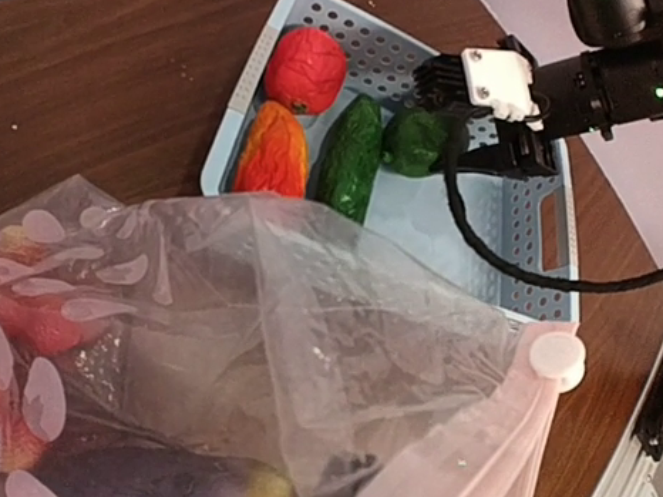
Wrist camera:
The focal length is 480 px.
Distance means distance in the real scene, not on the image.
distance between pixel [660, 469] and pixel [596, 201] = 14.4 inches
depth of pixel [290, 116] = 13.5 inches
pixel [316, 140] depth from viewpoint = 15.2 inches
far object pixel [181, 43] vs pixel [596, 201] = pixel [596, 201]
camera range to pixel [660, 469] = 18.4 inches
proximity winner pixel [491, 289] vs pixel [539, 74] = pixel [539, 74]
